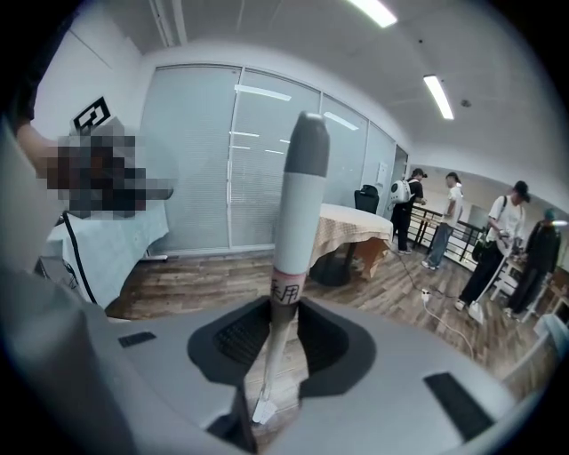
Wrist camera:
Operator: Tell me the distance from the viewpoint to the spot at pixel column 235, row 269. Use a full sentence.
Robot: The distance from the camera to the spot at pixel column 235, row 269 is 5 feet.
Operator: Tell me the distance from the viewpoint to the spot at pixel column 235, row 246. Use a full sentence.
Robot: The distance from the camera to the spot at pixel column 235, row 246 is 6 feet.
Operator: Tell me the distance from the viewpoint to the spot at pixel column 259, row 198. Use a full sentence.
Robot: The distance from the camera to the spot at pixel column 259, row 198 is 5 feet.
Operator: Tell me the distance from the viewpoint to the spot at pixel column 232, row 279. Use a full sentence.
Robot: The distance from the camera to the spot at pixel column 232, row 279 is 4 feet.
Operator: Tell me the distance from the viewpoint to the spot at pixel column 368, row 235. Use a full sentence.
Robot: The distance from the camera to the spot at pixel column 368, row 235 is 3 feet.
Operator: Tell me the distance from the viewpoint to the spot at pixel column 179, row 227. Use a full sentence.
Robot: The distance from the camera to the spot at pixel column 179, row 227 is 4 feet.
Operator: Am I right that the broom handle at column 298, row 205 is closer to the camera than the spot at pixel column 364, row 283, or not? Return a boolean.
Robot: true
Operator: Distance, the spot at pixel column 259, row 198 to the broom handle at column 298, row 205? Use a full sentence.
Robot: As the crow flies, the spot at pixel column 259, row 198 to the broom handle at column 298, row 205 is 5 feet.
